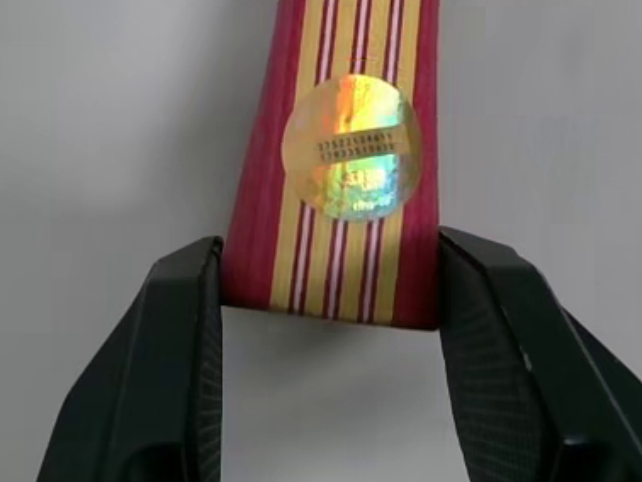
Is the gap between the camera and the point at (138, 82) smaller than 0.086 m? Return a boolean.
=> False
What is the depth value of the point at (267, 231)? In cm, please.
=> About 8.9 cm
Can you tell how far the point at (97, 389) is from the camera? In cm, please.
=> About 6.7 cm
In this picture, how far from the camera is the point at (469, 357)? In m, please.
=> About 0.084 m
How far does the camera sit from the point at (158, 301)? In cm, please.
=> About 7.5 cm
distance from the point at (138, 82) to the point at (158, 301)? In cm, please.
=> About 5.6 cm
